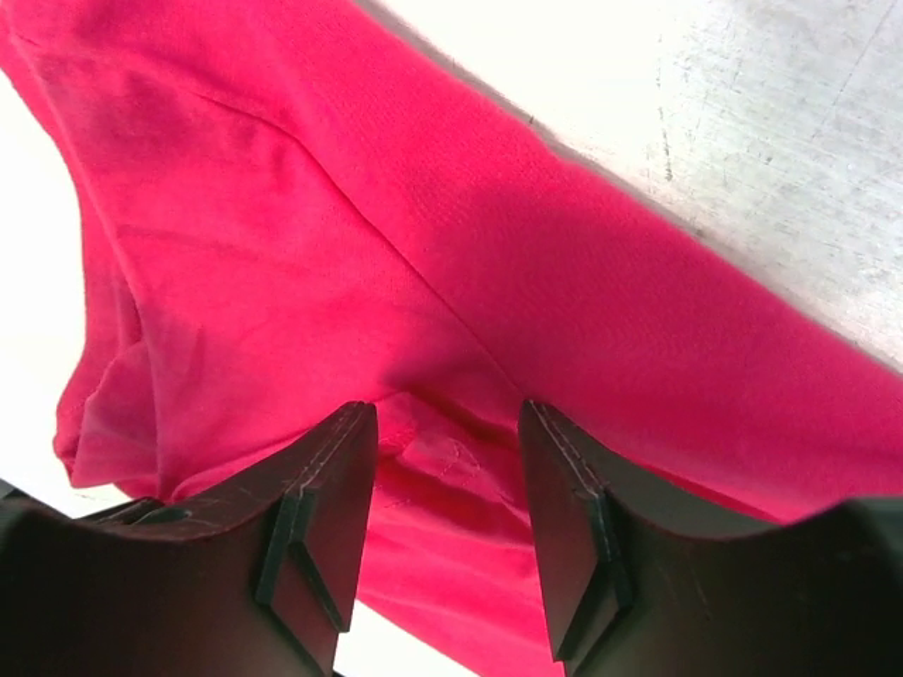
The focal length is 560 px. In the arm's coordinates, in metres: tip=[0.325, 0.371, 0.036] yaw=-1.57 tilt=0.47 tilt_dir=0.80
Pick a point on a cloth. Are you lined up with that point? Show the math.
Cloth: pixel (325, 226)
Where the gripper would land: (459, 370)
Error right in the picture ≈ -0.038 m
Error up in the picture ≈ 0.040 m
Picture right, in the arm's axes = (cos(yaw), sin(yaw)) = (cos(-1.57), sin(-1.57)) = (0.001, -1.000)
Picture up, in the arm's axes = (-sin(yaw), cos(yaw)) = (1.000, 0.001)
Move = error right × picture right + error up × picture up = -0.038 × (0.001, -1.000) + 0.040 × (1.000, 0.001) = (0.040, 0.038) m
Target = tip + move = (0.325, 0.371) + (0.040, 0.038) = (0.365, 0.409) m
Length of the move = √(0.040² + 0.038²) = 0.055 m
Lined up (within 0.02 m)? 0.055 ≥ 0.02, so no
